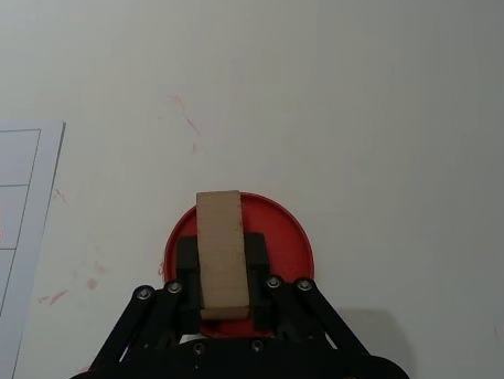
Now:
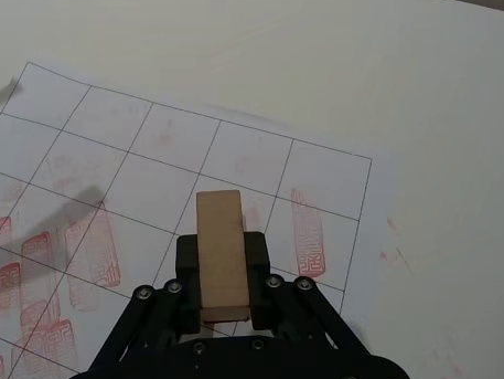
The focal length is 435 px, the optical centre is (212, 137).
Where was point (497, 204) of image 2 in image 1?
[147, 135]
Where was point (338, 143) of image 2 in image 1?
[9, 125]
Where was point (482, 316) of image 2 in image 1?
[143, 228]
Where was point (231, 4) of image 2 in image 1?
out of view
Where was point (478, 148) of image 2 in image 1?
[128, 95]
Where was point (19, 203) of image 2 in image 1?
out of view
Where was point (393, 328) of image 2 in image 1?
[70, 263]
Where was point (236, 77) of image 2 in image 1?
out of view
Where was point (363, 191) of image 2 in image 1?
[34, 159]
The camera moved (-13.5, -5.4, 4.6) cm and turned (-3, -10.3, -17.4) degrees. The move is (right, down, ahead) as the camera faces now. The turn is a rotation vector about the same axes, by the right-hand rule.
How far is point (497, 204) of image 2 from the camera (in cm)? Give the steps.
Same point in image 1: (147, 135)
Lens distortion: small
With the camera's turn undone = (147, 135) rotated by (3, 10.3, 17.4) degrees = (231, 105)
Disparity in x = 231 − 497 = -266 px
Pixels from centre = 231 − 212 = 19 px
Depth = (focal length × move right − pixels from centre × move ahead) / disparity = (435 × (-13.5) − 19 × 4.6) / (-266) = (-5872.5 − 87.4) / (-266) = -5959.9 / (-266) = 22.4 cm
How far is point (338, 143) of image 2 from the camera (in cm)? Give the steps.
Same point in image 1: (9, 125)
Lens distortion: small
With the camera's turn undone = (9, 125) rotated by (3, 10.3, 17.4) degrees = (111, 58)
Disparity in x = 111 − 338 = -227 px
Pixels from centre = 111 − 212 = -101 px
Depth = (focal length × move right − pixels from centre × move ahead) / disparity = (435 × (-13.5) − (-101) × 4.6) / (-227) = (-5872.5 − (-464.6)) / (-227) = -5407.9 / (-227) = 23.8 cm
